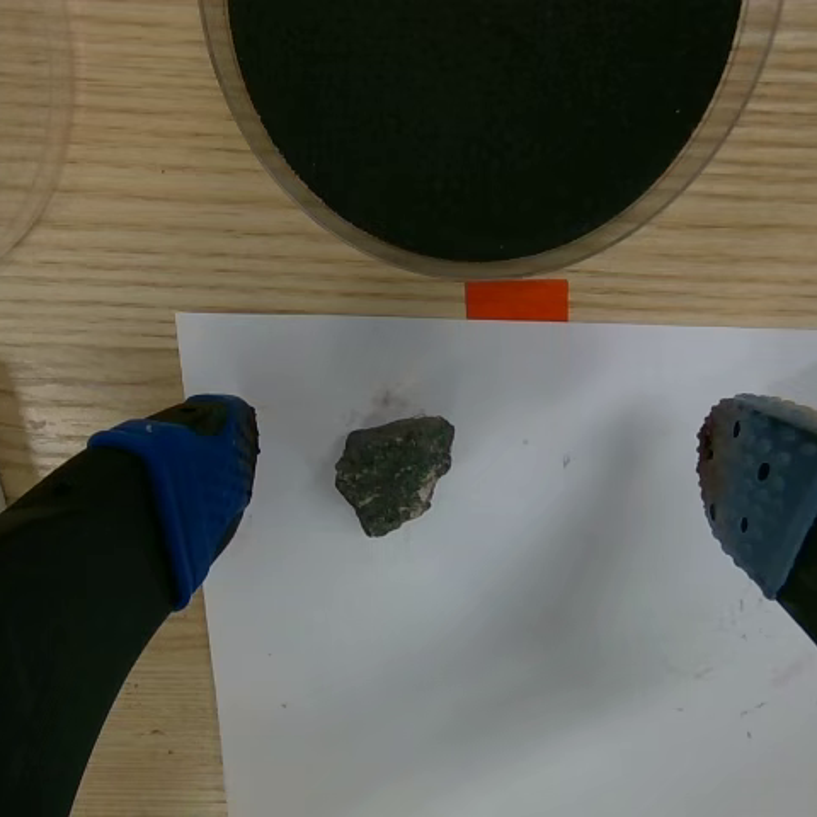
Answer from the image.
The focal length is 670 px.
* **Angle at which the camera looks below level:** 69 deg
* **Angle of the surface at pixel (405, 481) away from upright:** 73 deg
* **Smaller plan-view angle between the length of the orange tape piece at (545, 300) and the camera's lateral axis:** 1 deg
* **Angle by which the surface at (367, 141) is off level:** 2 deg
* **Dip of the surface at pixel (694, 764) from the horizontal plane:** 1 deg
